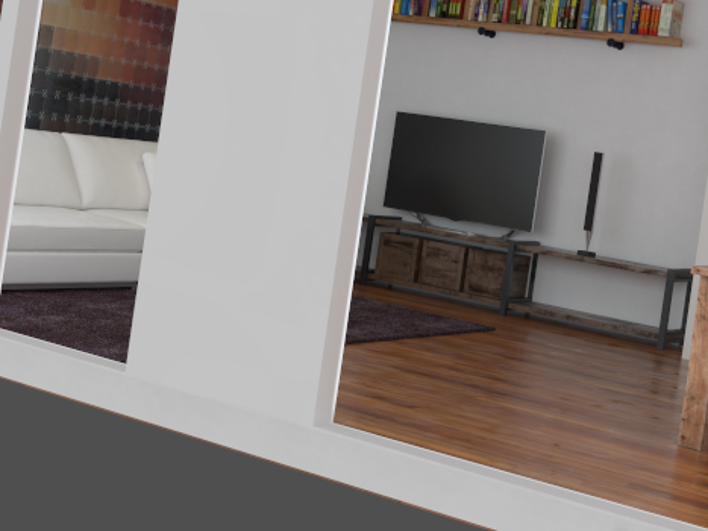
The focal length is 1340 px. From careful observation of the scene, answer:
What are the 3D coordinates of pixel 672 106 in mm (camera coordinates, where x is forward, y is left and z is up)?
(8706, -2099, 1040)

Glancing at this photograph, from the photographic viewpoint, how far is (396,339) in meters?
7.31

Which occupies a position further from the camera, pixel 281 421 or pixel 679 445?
pixel 679 445

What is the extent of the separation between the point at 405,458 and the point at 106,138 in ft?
15.6

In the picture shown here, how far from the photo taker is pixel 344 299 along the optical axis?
4.21 m

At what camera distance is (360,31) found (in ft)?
13.4

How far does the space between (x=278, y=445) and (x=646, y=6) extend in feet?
17.3

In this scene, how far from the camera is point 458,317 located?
8609 mm

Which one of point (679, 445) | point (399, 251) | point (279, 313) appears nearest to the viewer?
point (279, 313)

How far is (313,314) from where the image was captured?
419 centimetres

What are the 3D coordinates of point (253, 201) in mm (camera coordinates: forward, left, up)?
(4323, 318, 207)

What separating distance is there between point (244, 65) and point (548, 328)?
187 inches

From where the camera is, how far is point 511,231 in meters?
9.28

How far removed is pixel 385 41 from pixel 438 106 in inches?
221

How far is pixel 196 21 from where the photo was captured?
176 inches

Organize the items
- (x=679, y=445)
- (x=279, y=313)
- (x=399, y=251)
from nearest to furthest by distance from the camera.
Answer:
(x=279, y=313)
(x=679, y=445)
(x=399, y=251)

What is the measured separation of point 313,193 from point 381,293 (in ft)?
17.0

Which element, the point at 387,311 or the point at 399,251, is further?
the point at 399,251

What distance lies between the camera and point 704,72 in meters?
8.58

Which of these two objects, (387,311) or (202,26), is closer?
(202,26)

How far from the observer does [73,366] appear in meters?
4.91

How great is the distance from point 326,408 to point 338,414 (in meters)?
0.99

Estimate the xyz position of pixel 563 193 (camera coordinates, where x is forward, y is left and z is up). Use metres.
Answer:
(9.17, -1.44, 0.49)
